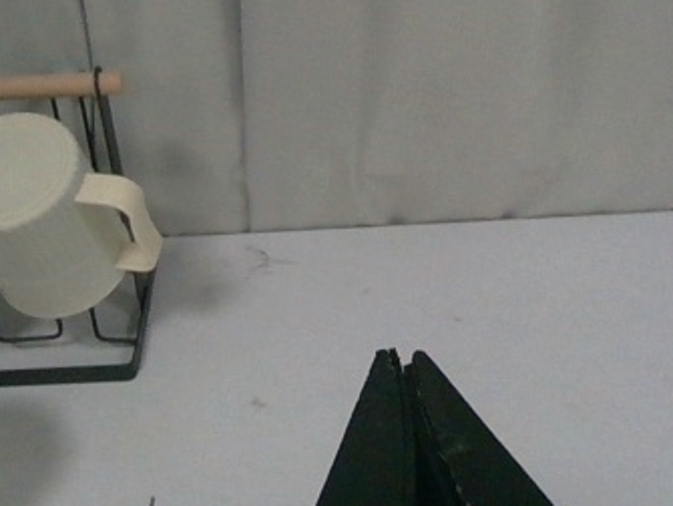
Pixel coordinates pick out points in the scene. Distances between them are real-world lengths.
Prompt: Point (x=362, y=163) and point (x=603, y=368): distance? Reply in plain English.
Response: It comes to 212 mm.

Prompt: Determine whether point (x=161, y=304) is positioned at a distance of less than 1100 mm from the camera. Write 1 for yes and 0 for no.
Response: 1

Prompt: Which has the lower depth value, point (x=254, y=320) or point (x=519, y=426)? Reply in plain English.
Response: Point (x=519, y=426) sits closer.

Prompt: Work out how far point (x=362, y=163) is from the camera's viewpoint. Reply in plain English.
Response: Roughly 578 mm from the viewpoint.

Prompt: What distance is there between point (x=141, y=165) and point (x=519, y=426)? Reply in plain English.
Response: I get 307 mm.

